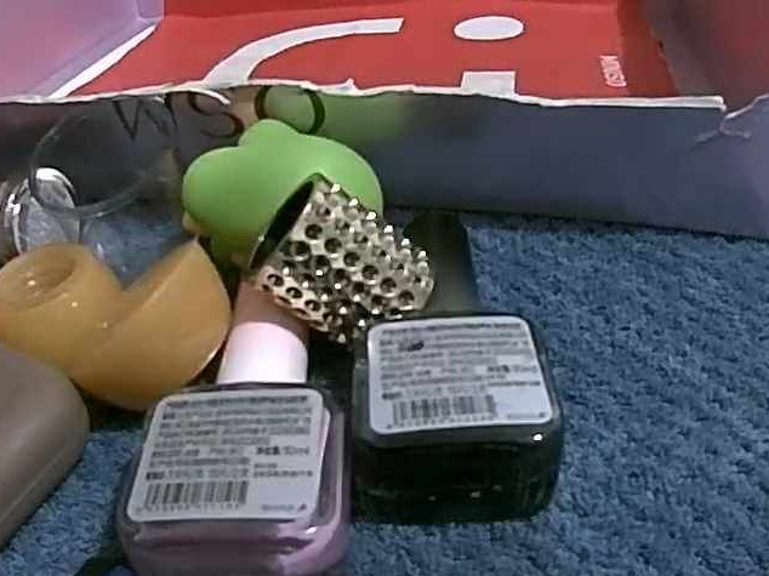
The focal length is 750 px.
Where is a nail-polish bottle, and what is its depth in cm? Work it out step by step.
Position in the image: (455, 404)
Opposite edges: (354, 367), (547, 367)
Span in pixels = 547 - 354 = 193 px
Physical span ≈ 3.3 cm
Depth = focal length * physical span / span in pixels = 750 * 3.3 / 193 = 12.8 cm
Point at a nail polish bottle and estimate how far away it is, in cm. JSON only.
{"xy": [233, 497], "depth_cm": 10.4}
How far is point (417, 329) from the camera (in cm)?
13.4
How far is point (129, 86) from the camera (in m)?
0.288
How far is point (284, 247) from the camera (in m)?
0.130
